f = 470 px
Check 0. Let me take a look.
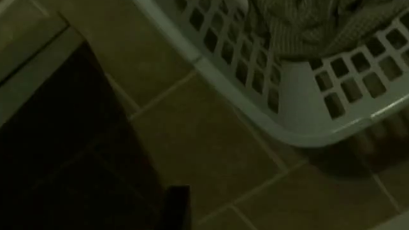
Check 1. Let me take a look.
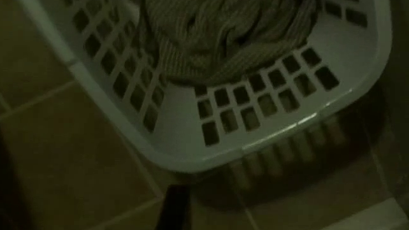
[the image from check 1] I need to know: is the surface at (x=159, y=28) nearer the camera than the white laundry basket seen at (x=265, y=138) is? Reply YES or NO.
NO.

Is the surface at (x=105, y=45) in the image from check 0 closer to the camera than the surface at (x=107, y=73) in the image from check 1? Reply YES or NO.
NO.

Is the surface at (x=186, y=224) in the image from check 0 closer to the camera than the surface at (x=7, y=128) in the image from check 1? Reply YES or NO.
YES.

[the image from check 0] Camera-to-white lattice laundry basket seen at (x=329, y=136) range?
659 millimeters.

